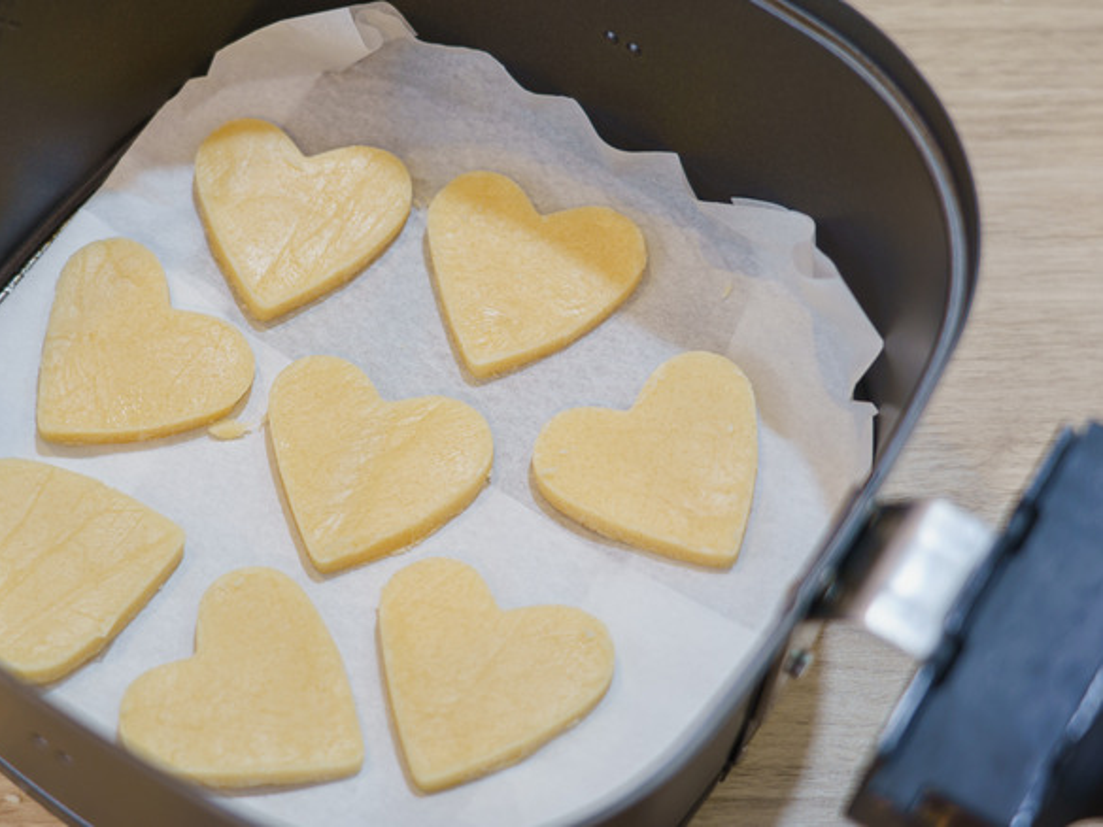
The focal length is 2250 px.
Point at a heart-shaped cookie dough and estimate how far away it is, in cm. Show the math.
Position in the image: (250, 693)
Edge pixels: (131, 748), (339, 652)
Size in the image = √((339 − 131)² + (748 − 652)²) = 229 px
True size ≈ 4.6 cm
Distance = focal length × true size / size in the image = 2250 × 4.6 / 229 = 45.2 cm
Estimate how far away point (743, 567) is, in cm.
47.5
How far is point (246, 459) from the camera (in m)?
0.494
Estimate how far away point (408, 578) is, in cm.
47.0
